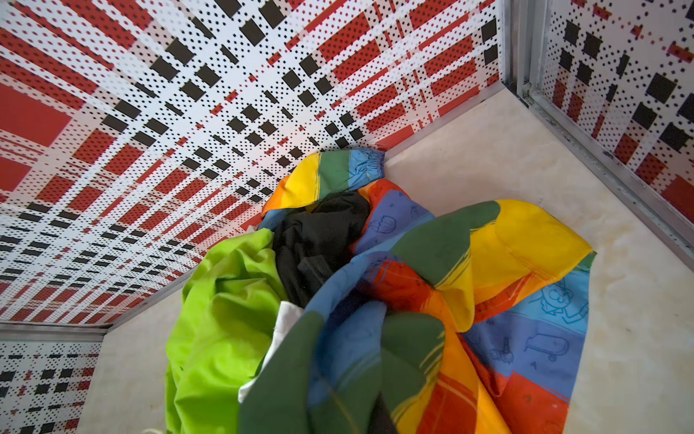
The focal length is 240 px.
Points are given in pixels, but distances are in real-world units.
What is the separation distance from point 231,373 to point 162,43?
0.332m

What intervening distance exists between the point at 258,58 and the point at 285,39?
41 mm

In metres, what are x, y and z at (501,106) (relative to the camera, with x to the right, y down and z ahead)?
(0.215, -0.141, 0.348)

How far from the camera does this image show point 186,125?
0.354 meters

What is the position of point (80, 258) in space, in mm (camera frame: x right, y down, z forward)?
(-573, 92, 512)

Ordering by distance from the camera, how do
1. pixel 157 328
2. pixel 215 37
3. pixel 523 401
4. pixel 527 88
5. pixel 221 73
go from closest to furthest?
pixel 523 401, pixel 215 37, pixel 221 73, pixel 527 88, pixel 157 328

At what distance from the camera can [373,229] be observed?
31.4 centimetres

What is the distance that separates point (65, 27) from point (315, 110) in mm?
271

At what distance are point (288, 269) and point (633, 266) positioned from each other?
33.7cm

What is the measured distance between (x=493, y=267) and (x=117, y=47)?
443 millimetres

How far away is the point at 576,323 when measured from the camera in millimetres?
217

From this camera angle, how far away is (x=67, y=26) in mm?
243

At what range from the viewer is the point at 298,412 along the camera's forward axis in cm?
6.4

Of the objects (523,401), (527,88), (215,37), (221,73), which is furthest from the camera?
(527,88)

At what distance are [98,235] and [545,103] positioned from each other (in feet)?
2.693

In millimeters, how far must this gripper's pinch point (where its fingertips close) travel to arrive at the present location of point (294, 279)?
197

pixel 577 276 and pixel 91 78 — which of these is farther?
pixel 91 78

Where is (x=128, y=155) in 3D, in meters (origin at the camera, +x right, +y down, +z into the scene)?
(-0.337, -0.080, 0.366)

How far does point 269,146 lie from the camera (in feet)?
1.378

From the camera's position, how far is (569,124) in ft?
1.109

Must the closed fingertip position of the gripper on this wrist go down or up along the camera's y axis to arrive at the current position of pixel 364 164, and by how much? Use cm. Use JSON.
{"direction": "up", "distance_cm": 12.2}

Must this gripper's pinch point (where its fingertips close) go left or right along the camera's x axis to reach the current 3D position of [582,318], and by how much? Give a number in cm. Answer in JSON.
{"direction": "right", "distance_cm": 20.9}

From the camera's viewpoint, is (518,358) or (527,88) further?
(527,88)

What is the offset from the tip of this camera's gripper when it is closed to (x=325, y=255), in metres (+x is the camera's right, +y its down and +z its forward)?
(-0.031, -0.001, 0.202)

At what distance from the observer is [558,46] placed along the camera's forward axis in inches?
11.98

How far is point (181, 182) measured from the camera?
1.417 ft

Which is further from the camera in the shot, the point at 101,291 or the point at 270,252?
the point at 101,291
